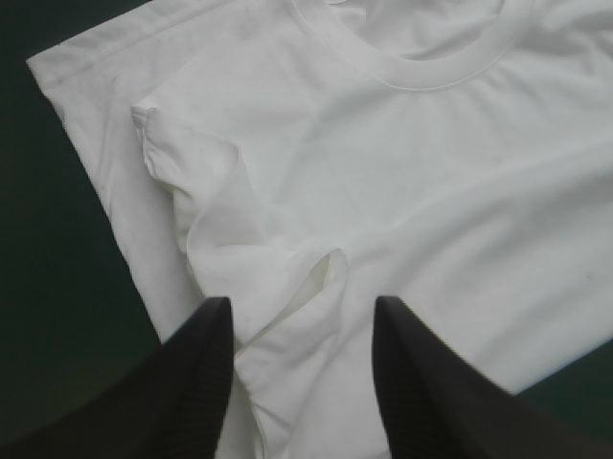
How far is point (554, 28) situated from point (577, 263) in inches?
6.37

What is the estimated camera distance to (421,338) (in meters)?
0.09

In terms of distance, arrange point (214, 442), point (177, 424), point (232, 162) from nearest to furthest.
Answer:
point (177, 424) < point (214, 442) < point (232, 162)

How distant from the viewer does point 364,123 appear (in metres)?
0.32

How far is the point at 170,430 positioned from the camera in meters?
0.07

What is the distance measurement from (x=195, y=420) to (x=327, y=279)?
20.0 cm

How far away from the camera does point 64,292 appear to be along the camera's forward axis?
0.30 meters

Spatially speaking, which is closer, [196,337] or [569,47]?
[196,337]

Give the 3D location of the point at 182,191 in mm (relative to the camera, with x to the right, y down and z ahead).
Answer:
(-71, -8, 279)

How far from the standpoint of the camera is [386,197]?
1.014 ft

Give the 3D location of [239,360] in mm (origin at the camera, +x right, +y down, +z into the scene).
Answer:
(-33, 82, 252)

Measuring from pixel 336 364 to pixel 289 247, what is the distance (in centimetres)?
7.9

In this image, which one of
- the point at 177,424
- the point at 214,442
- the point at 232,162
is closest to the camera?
the point at 177,424

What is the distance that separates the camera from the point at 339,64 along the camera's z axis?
12.68 inches

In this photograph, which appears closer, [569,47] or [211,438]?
[211,438]

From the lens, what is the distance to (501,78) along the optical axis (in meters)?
0.33

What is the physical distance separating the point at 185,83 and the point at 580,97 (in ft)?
0.88

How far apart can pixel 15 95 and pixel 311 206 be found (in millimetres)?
210

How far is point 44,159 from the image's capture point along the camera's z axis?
31.2 cm

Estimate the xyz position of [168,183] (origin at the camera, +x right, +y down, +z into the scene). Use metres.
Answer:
(-0.080, -0.014, 0.281)

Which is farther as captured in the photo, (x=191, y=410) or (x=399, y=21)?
(x=399, y=21)

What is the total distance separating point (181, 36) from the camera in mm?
329
